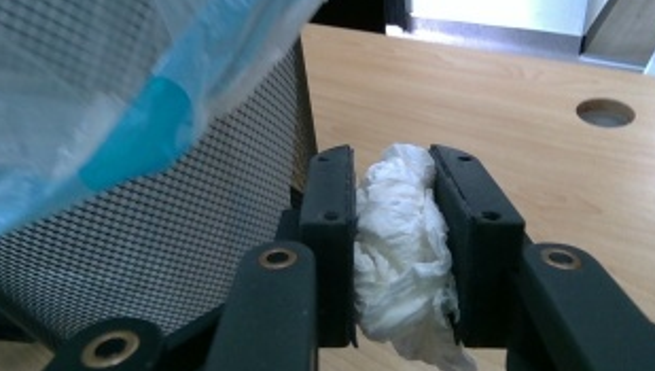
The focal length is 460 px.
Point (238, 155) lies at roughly 22.7 cm from the camera.
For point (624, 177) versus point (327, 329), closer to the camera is point (327, 329).
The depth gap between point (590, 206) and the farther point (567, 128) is 7.3 cm.
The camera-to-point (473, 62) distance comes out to 52.9 cm.
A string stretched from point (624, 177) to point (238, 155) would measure 30.4 cm.
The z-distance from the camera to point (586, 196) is 34.3 cm.
